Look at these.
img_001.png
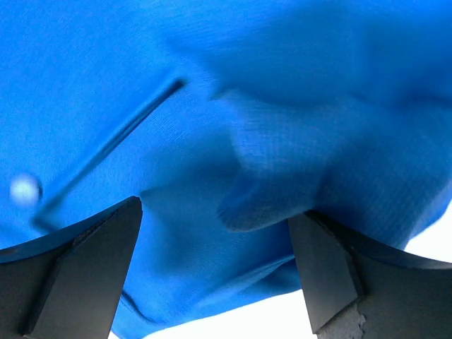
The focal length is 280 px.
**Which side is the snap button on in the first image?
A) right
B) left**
B

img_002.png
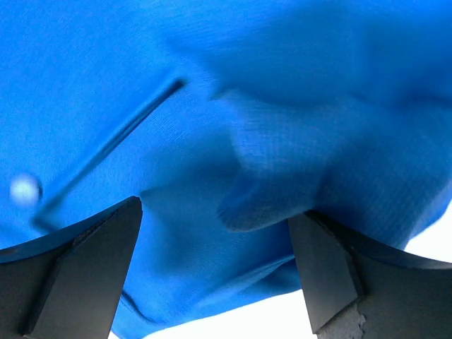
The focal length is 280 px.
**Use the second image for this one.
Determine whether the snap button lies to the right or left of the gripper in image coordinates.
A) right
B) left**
B

